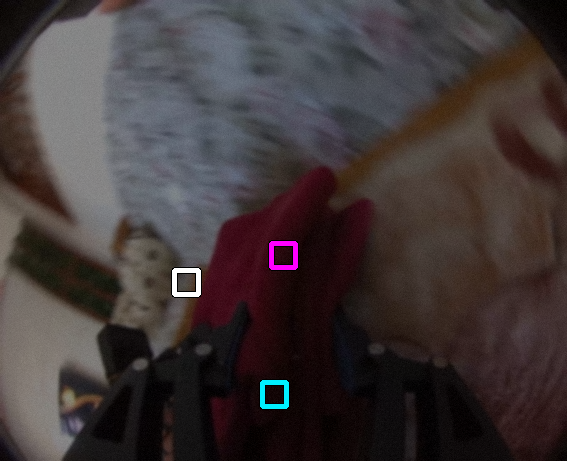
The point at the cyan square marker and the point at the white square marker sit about 0.703 metres from each other.
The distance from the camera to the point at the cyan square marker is 0.083 metres.
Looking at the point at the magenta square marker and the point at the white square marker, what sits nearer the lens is the point at the magenta square marker.
